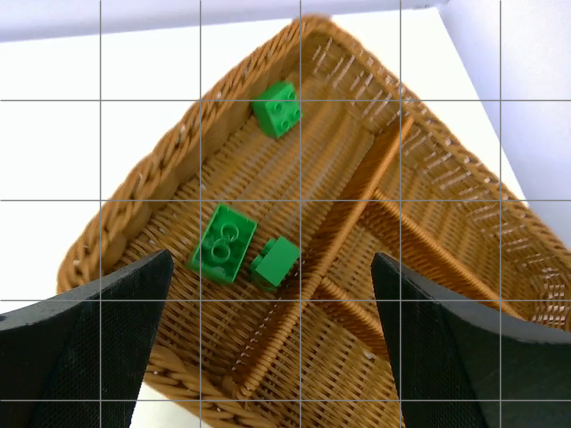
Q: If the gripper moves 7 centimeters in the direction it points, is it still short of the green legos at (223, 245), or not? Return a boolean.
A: false
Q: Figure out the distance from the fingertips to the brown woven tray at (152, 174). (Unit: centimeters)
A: 9.6 centimeters
